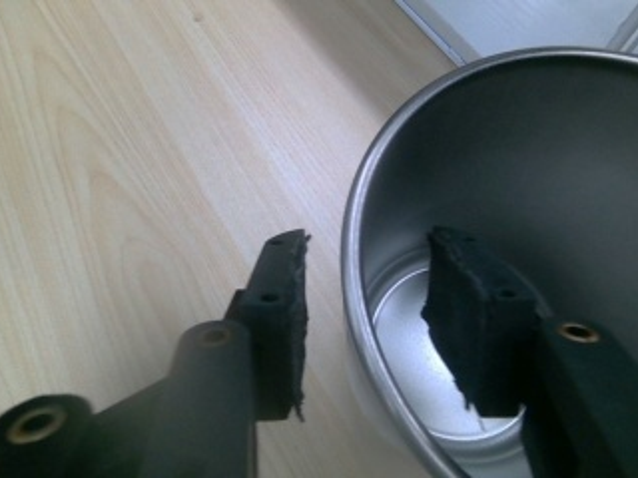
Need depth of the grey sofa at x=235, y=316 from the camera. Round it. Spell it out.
Not in frame.
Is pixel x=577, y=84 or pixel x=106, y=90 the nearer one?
Pixel x=577, y=84.
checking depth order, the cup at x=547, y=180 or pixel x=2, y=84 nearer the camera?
The cup at x=547, y=180.
